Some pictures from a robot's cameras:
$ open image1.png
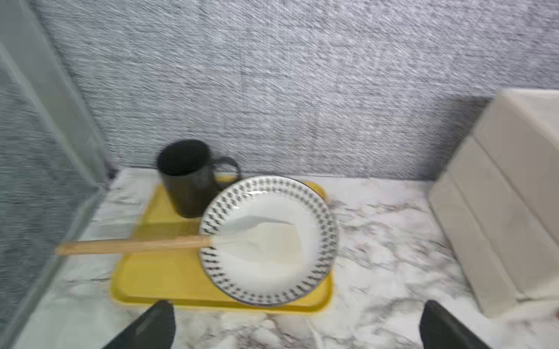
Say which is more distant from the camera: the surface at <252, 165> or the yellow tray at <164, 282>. the surface at <252, 165>
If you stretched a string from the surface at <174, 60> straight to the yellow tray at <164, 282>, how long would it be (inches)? 12.1 inches
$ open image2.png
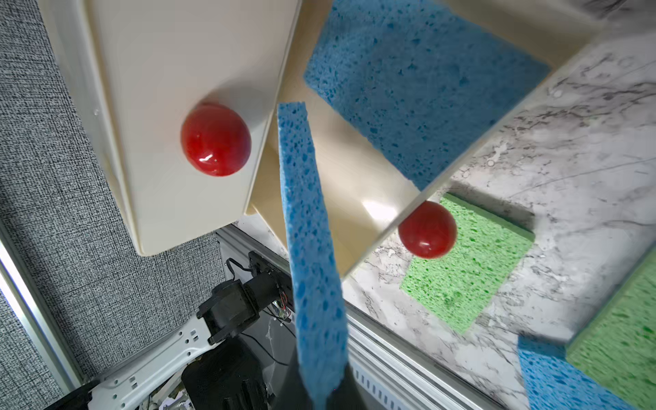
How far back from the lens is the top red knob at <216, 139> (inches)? 3.8 inches
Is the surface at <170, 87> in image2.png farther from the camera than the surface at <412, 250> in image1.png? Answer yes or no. no
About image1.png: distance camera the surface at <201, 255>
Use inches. 13.5 inches
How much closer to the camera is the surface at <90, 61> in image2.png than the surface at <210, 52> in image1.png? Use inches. 12.3 inches
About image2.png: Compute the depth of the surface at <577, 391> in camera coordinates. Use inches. 7.1 inches
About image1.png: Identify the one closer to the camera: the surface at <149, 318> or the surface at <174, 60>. the surface at <149, 318>
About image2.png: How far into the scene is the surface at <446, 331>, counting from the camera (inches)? 10.2 inches
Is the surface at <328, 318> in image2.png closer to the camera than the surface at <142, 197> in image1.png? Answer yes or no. yes
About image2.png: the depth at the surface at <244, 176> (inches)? 6.3 inches
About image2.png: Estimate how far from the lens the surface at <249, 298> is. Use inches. 17.9 inches
